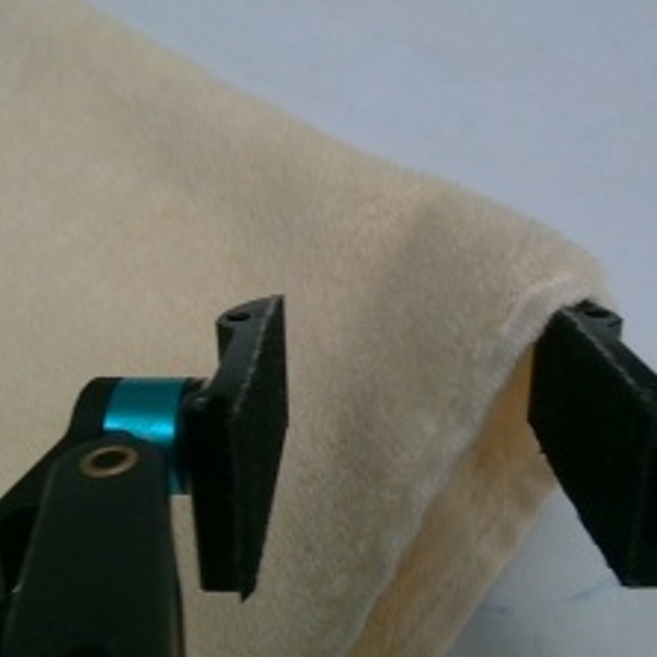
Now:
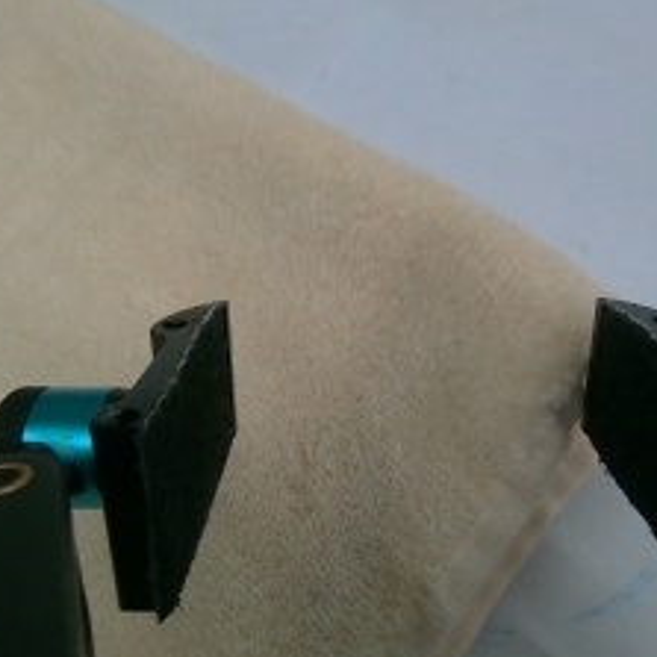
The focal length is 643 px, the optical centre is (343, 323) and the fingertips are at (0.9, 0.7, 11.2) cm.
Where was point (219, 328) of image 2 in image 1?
[278, 321]
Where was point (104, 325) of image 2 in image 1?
[148, 325]
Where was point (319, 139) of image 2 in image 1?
[335, 154]
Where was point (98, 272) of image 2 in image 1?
[144, 279]
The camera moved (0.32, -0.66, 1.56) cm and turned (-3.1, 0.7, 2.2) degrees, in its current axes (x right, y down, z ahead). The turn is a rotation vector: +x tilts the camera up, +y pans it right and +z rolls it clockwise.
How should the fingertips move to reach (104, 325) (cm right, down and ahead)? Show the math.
Same point in image 1: (148, 325)
Lens distortion: small
Without the rotation = (148, 325) rotated by (3.1, -0.7, -2.2) degrees = (139, 298)
Disparity in x = 139 - 104 = 35 px
Pixels from centre = 139 - 343 = -204 px
Depth = (focal length * move right - pixels from centre * move ahead) / disparity = (643 * 0.32 - (-204) * 1.56) / 35 = (205.76 - (-318.24)) / 35 = 524 / 35 = 15.0 cm
Right of the camera = (x - centre x) * depth / focal length = (104 - 343) * 15.0 / 643 = -5.6 cm
Down from the camera = (y - centre y) * depth / focal length = (325 - 323) * 15.0 / 643 = 0.0 cm
From the fingertips = (right, down, depth) - fingertips = (-5.6, 0.0, 15.0) - (0.9, 0.7, 11.2) = (-6.5, -0.7, 3.8) cm
Between the fingers? no
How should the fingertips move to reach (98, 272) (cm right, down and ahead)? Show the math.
Same point in image 1: (144, 279)
Lens distortion: small
Without the rotation = (144, 279) rotated by (3.1, -0.7, -2.2) degrees = (132, 252)
Disparity in x = 132 - 98 = 34 px
Pixels from centre = 132 - 343 = -211 px
Depth = (focal length * move right - pixels from centre * move ahead) / disparity = (643 * 0.32 - (-211) * 1.56) / 34 = (205.76 - (-329.16)) / 34 = 534.92 / 34 = 15.7 cm
Right of the camera = (x - centre x) * depth / focal length = (98 - 343) * 15.7 / 643 = -6.0 cm
Down from the camera = (y - centre y) * depth / focal length = (272 - 323) * 15.7 / 643 = -1.2 cm
From the fingertips = (right, down, depth) - fingertips = (-6.0, -1.2, 15.7) - (0.9, 0.7, 11.2) = (-6.9, -1.9, 4.5) cm
Between the fingers? no
